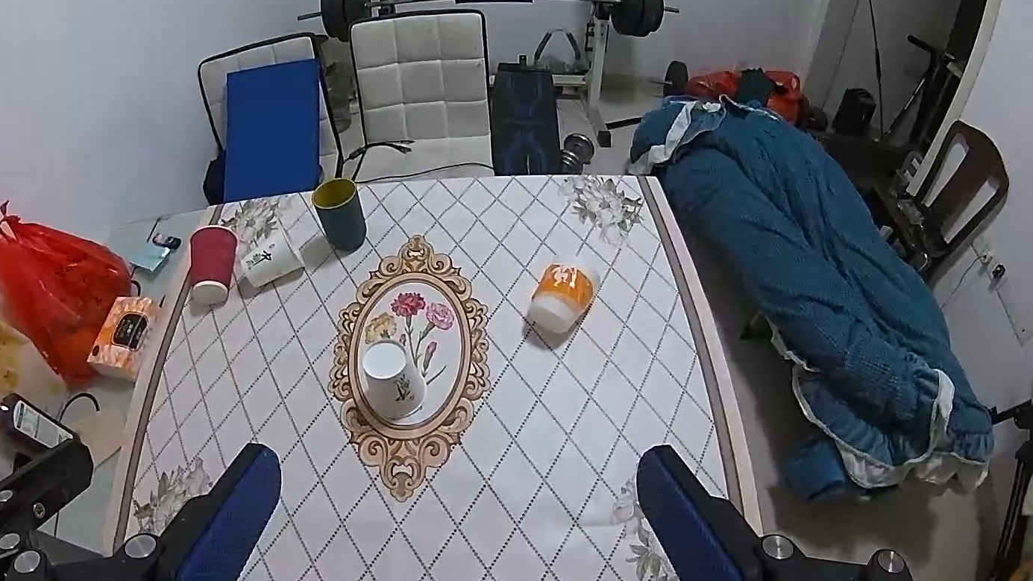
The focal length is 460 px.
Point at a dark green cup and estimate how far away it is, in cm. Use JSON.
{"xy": [341, 214], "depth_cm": 69.9}
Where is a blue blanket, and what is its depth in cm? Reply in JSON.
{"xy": [817, 277], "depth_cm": 104.1}
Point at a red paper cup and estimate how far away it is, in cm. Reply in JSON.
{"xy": [212, 265], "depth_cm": 72.8}
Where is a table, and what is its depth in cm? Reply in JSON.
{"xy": [535, 470], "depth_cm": 54.5}
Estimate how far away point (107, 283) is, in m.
0.739
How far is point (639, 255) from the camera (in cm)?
72.1
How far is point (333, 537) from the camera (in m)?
0.512
